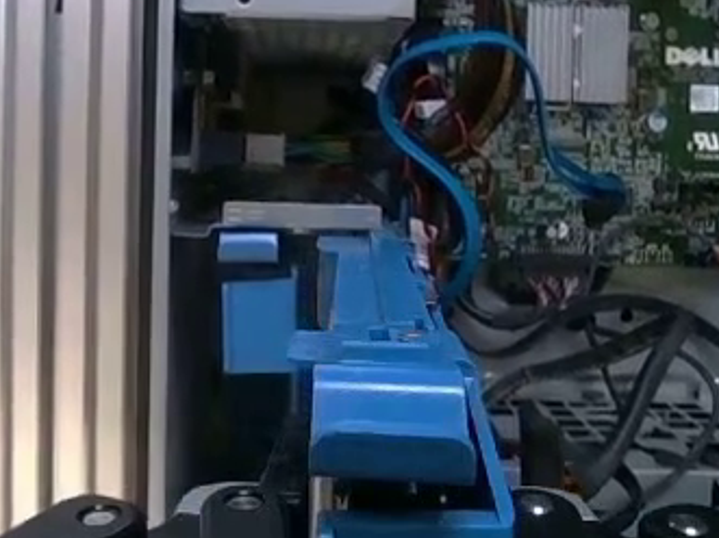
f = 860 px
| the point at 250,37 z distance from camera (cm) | 26 |
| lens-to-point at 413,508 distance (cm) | 12 |
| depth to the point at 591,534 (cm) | 12 |
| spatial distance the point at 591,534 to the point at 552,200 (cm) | 28 |
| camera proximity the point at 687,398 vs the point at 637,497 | point at 637,497 |
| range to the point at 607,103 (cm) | 38 |
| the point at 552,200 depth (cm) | 38 |
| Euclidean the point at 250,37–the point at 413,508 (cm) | 18 |
